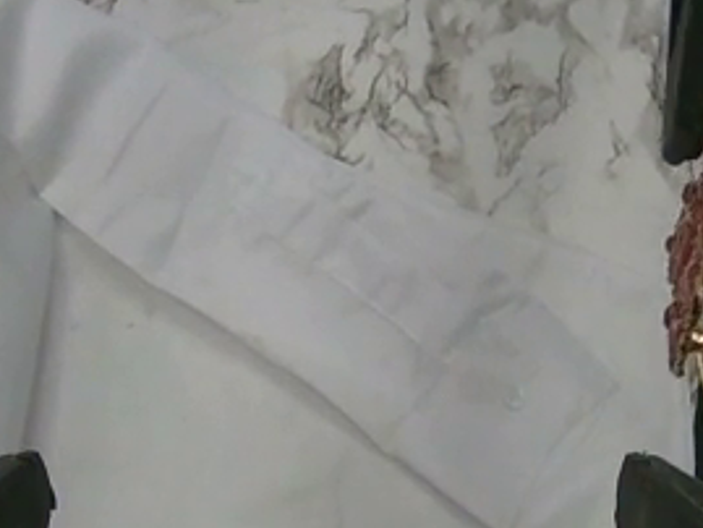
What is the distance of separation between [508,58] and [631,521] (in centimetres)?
41.0

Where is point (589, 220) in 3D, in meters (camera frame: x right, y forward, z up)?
(0.114, 0.491, 0.020)

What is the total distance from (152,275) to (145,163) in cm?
4.8

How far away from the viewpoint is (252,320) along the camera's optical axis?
417mm

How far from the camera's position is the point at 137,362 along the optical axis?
0.405 metres

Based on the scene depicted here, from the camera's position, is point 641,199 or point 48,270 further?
point 641,199

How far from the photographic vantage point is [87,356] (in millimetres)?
402

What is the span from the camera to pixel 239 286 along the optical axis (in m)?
0.421

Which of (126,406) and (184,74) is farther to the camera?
(184,74)

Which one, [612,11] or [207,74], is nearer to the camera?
[207,74]

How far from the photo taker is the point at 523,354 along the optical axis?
1.445 ft

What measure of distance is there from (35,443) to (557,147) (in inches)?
11.08

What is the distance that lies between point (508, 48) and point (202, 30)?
154 mm

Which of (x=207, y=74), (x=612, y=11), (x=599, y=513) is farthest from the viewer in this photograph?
(x=612, y=11)

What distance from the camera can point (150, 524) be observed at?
37.7 centimetres

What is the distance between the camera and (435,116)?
0.498m

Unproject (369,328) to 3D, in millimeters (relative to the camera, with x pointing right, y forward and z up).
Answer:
(8, 425, -27)

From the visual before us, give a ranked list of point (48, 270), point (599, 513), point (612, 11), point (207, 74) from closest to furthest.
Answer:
1. point (48, 270)
2. point (599, 513)
3. point (207, 74)
4. point (612, 11)

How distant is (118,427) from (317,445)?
0.255ft

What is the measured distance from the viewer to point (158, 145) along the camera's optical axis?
0.432 metres

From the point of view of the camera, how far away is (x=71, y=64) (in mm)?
421

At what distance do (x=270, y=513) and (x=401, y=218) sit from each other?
0.137 meters

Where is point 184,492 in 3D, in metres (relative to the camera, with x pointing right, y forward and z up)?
(-0.064, 0.385, -0.087)
